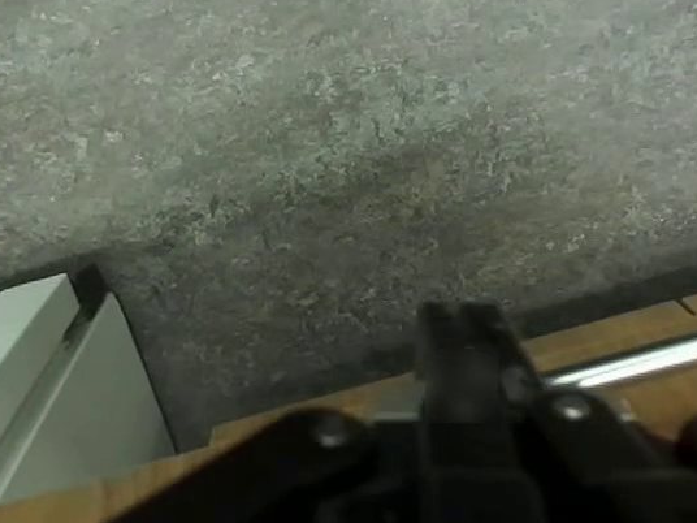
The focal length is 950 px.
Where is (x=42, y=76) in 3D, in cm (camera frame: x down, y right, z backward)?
(-19.3, -31.8, -96.6)

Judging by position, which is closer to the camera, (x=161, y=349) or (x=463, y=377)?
(x=463, y=377)

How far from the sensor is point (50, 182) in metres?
0.994

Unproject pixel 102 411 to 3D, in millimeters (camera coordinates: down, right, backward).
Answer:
(138, -227, -864)

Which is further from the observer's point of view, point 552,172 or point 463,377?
point 552,172

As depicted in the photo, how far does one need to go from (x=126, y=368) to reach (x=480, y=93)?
459mm

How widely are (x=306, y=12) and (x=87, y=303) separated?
364 millimetres

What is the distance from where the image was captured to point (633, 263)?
3.362 feet

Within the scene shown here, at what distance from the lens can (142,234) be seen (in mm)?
1010

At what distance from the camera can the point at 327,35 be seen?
0.958m

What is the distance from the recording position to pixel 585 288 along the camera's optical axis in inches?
40.61

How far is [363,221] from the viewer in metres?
1.008

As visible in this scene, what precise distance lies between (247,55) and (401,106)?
16.5cm

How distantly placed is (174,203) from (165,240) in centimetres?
4.1

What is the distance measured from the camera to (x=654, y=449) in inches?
4.86

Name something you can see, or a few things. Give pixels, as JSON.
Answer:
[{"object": "handle", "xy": [679, 355]}]

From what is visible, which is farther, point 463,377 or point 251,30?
point 251,30

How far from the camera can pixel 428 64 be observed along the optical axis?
96.5cm
